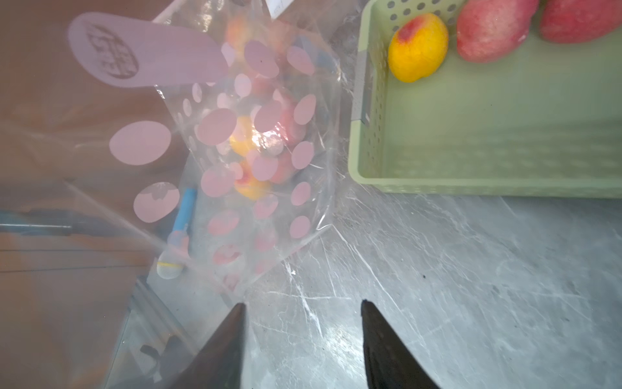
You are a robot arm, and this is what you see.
From the green basket near 508,127, is the gripper toward the right or left edge of the image? Format: JSON
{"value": "left"}
Vertical direction only, in the image: which way is the green basket near 508,127 from the yellow fruit near 420,42, up or down? Format: JSON
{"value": "down"}
Tell me: right or left, which way does the yellow fruit near 420,42 have to move to be centred across the width of the photo? Format: JSON
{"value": "left"}
